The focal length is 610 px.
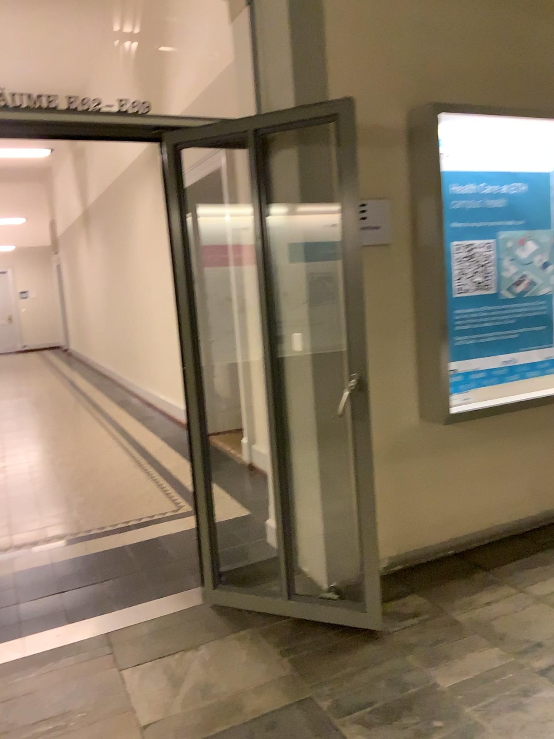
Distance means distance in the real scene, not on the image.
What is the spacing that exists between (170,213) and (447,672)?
214cm

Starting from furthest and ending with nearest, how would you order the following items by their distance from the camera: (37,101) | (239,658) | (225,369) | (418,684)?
(225,369)
(37,101)
(239,658)
(418,684)

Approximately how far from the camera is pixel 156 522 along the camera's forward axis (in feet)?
12.7

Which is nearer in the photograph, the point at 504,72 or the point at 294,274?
the point at 294,274

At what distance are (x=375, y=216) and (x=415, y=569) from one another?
5.69 ft

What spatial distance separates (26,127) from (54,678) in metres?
2.18

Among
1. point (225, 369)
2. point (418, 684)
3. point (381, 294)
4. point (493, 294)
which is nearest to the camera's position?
point (418, 684)

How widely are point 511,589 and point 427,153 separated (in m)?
2.04

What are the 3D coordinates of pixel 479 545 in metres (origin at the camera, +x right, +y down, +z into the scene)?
(1.08, 0.98, 3.28)

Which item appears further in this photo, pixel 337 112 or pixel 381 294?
pixel 381 294

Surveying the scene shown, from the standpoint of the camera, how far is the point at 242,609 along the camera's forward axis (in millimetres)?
2721

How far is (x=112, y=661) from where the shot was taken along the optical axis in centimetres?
243

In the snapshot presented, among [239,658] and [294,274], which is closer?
[239,658]

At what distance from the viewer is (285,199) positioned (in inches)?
110

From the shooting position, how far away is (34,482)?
15.5 ft

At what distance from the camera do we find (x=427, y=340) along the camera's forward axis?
297 cm

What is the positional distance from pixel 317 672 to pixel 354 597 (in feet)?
1.66

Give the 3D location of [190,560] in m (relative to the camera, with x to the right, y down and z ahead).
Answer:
(-0.46, 1.07, 3.29)

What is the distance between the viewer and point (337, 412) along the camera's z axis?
2801mm

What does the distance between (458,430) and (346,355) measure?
116 cm

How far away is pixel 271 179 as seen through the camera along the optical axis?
2.81m

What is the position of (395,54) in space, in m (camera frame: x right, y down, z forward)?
(0.55, -1.42, 2.84)

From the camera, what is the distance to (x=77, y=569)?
329 centimetres
